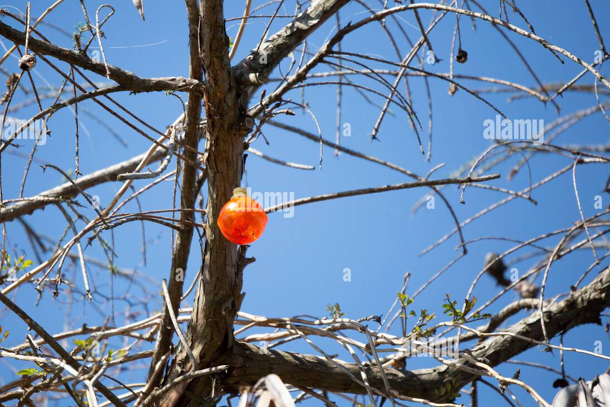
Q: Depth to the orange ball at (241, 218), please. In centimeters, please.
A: 126.4 cm
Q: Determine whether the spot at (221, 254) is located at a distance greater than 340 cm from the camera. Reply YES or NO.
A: NO
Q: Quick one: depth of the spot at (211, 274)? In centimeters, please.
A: 144.3 cm
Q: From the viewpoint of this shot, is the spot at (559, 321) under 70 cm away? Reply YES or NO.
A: NO
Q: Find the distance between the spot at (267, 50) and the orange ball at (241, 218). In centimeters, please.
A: 31.3 cm
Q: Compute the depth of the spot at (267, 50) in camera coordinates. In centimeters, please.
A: 144.8 cm
